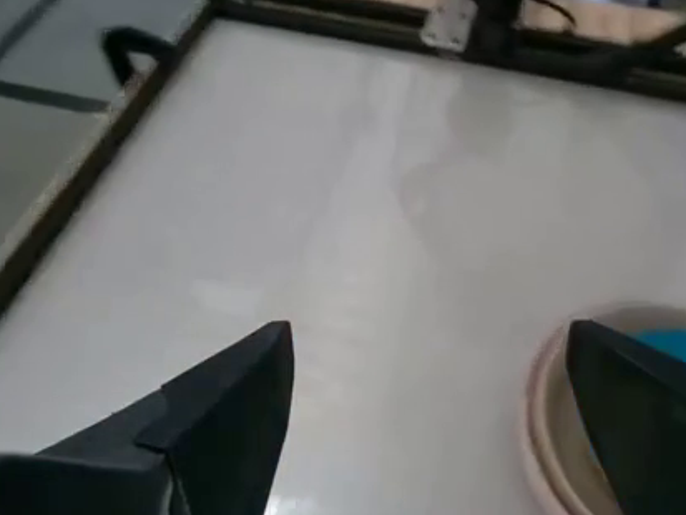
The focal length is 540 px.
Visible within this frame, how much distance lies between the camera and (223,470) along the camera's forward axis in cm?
7.4

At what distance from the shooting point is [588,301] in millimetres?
497

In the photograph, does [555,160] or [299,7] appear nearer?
[555,160]

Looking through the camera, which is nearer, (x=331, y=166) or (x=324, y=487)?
(x=324, y=487)

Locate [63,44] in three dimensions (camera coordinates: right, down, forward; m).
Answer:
(-0.898, -0.690, 1.790)

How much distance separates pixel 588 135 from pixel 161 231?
1.621 ft

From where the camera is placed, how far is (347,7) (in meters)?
0.729

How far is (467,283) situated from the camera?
0.512 meters

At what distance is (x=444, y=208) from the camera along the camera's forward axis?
56.1 centimetres

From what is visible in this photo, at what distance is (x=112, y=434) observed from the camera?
0.215ft

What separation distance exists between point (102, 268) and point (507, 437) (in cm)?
39.6

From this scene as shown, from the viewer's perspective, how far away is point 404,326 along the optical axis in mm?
488

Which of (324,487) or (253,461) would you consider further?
(324,487)

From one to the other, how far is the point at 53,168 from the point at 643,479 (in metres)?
1.648

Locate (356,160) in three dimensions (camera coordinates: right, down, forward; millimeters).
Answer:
(16, -108, 599)

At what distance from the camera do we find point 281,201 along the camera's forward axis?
0.568 meters

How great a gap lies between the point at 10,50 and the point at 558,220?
6.118ft

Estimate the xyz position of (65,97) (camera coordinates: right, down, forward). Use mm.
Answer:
(-822, -478, 1652)

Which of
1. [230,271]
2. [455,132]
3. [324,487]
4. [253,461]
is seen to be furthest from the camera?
[455,132]

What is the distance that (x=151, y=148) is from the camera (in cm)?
60.5

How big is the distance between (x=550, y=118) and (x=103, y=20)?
1737mm

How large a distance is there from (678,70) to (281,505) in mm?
686

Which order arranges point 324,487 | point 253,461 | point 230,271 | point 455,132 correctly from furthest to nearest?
point 455,132
point 230,271
point 324,487
point 253,461
